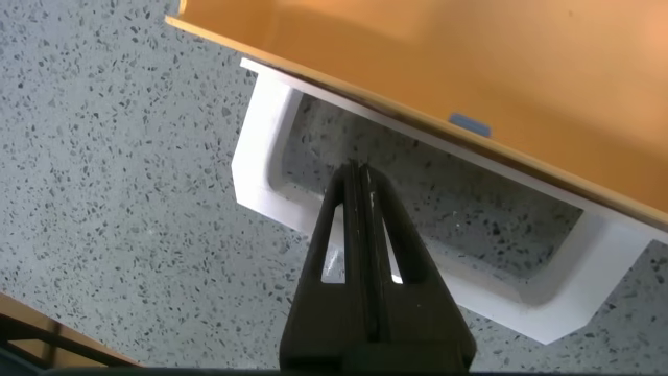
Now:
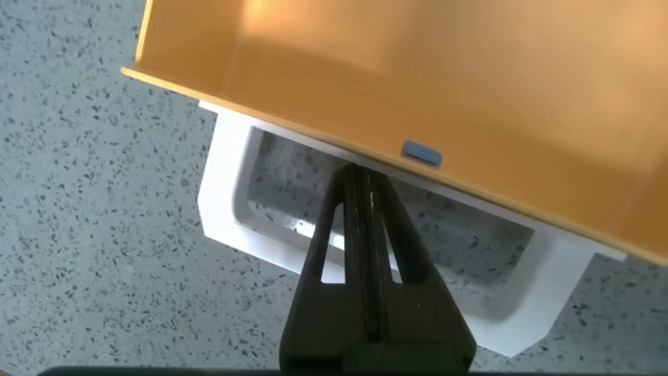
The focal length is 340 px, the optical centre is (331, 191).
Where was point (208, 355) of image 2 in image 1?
[240, 300]
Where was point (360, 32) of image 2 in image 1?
out of view
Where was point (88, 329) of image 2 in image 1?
[117, 268]
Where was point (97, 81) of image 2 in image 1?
[137, 0]
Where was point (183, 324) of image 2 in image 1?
[216, 266]
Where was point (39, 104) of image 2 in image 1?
[75, 25]
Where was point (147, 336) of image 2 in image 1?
[177, 278]
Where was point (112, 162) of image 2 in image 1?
[149, 89]
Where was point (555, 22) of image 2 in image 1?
out of view
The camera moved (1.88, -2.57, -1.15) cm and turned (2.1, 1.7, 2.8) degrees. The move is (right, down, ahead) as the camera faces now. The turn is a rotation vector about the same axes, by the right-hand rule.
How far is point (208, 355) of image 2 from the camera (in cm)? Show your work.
In image 1: (240, 300)
Lens distortion: small
Corrected for the turn = (240, 300) rotated by (-2.1, -1.7, -2.8) degrees = (234, 320)
Parallax in y = 320 - 355 = -35 px
Pixels from centre = 320 - 191 = 129 px
Depth = (focal length * move down - pixels from centre * move ahead) / parallax = (340 * (-2.57) - 129 * (-1.15)) / (-35) = (-873.8 - (-148.35)) / (-35) = -725.45 / (-35) = 20.7 cm
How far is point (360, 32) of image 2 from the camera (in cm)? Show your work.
In image 1: out of view, so can't triangulate
Estimated depth ~ 13.7 cm
